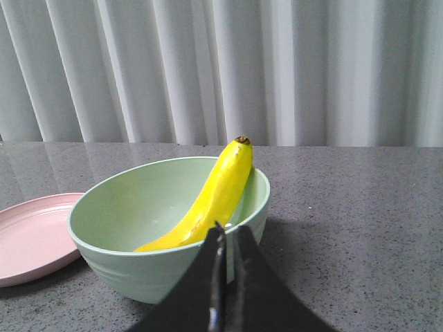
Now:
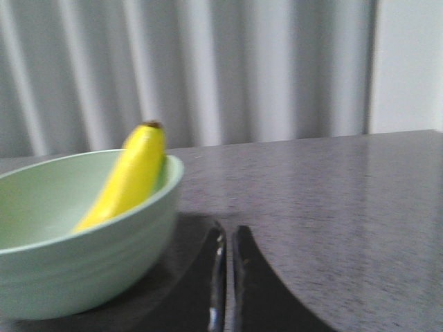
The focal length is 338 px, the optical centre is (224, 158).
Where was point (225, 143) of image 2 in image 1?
[302, 144]
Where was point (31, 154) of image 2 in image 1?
[125, 140]
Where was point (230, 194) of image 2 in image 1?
[307, 202]
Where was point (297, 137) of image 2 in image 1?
[379, 143]
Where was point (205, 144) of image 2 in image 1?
[282, 143]
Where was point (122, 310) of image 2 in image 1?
hidden
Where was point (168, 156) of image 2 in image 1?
[256, 170]
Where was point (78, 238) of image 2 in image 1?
[193, 251]
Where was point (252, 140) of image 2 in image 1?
[330, 143]
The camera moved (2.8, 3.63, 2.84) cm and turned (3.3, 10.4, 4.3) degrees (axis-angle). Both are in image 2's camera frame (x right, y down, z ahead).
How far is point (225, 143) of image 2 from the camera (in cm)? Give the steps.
Match in image 1: (302, 144)
Lens distortion: small
Corrected for the turn = (302, 144) rotated by (-3.3, -10.4, -4.3) degrees = (239, 160)
Shift in y = 160 - 143 = 17 px
Pixels from centre = 160 - 158 = 2 px
Depth = (focal length * move down - pixels from centre * move ahead) / shift = (338 * 3.63 - 2 * 2.84) / 17 = (1226.94 - 5.68) / 17 = 1221.26 / 17 = 71.8 cm
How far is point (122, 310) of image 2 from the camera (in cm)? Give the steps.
Match in image 1: hidden, so can't triangulate
Depth: about 27.7 cm
